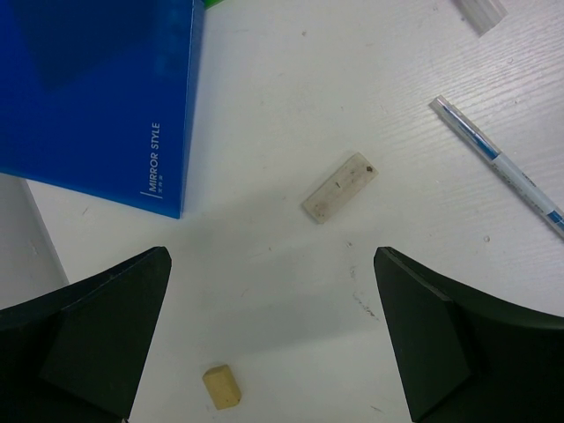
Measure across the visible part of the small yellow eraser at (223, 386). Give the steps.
Actual size ≈ 2.5 cm
Edges: (208, 393), (235, 381)
Apparent size = sqrt((235 - 208)^2 + (393 - 381)^2) = 30 px
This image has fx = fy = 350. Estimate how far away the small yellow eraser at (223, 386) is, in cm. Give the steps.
Distance = focal length * actual size / apparent size = 350 * 2.5 / 30 = 29.2 cm
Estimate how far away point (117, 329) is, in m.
0.10
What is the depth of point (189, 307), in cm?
29.6
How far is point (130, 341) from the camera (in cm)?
11.3
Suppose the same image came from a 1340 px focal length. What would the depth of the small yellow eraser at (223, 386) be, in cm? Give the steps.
Distance = focal length * actual size / apparent size = 1340 * 2.5 / 30 = 111.7 cm
